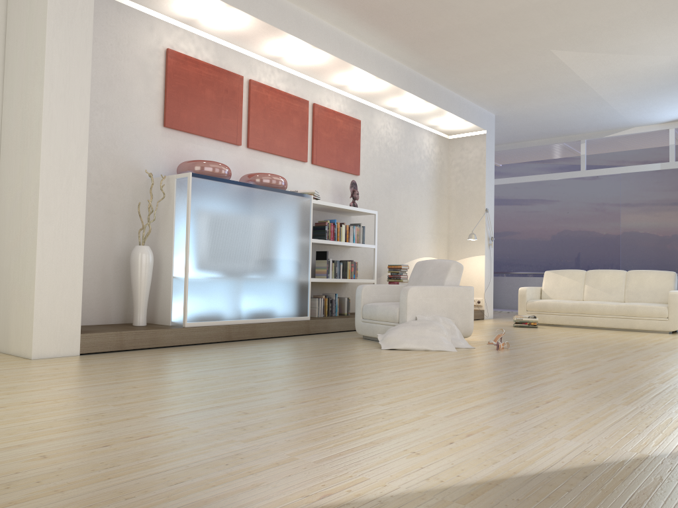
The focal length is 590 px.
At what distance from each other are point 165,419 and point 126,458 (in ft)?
1.84

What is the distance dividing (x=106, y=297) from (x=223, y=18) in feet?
9.84

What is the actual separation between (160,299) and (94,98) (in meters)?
1.92

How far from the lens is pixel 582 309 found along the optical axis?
8.37 metres

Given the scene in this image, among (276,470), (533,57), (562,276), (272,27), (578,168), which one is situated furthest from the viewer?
(578,168)

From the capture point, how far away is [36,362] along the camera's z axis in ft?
13.4

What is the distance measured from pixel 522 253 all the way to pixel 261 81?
37.4ft

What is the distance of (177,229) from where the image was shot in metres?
5.38

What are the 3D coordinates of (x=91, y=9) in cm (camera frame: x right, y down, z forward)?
(-192, -190, 455)

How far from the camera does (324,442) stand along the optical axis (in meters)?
2.22

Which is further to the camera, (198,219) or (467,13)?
(467,13)

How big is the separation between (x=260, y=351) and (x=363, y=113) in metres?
4.68

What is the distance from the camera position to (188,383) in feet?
11.1

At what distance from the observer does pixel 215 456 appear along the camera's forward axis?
2010mm

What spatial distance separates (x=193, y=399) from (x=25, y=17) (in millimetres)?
3444

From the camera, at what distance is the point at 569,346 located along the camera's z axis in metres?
5.82

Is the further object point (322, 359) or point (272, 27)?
point (272, 27)

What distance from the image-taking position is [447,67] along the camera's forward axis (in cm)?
812

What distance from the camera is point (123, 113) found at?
553 cm

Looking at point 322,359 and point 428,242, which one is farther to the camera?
point 428,242

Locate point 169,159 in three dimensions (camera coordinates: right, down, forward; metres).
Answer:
(-1.71, -0.96, 5.93)

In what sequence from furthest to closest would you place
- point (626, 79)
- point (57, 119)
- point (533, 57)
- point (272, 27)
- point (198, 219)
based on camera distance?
point (626, 79) > point (533, 57) > point (272, 27) > point (198, 219) > point (57, 119)

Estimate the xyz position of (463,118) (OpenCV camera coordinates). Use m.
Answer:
(1.99, -2.18, 9.39)
